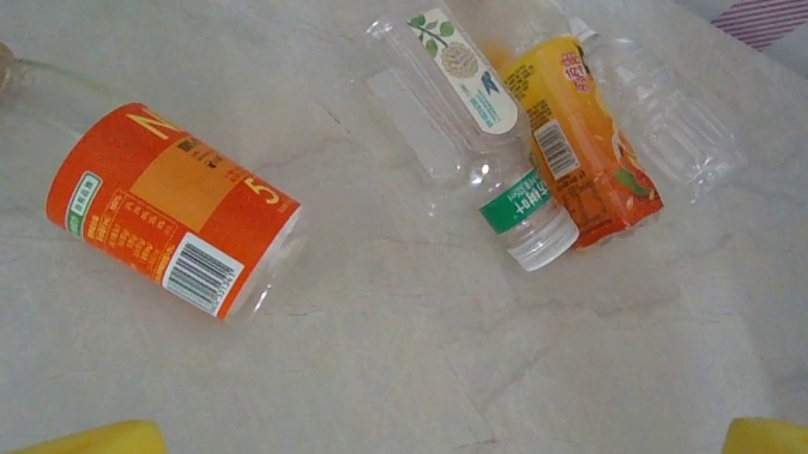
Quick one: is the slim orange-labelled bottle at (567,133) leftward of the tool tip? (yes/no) no
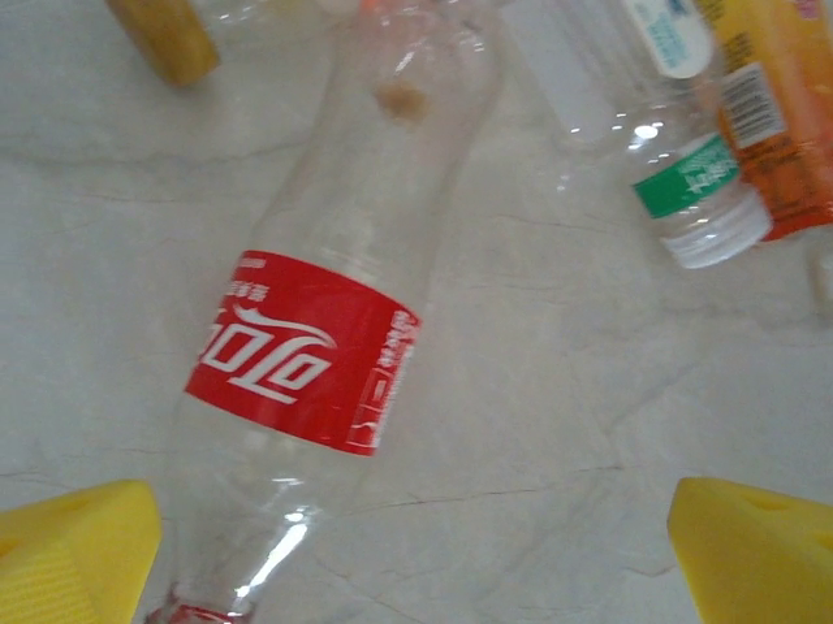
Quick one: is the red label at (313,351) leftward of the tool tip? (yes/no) yes
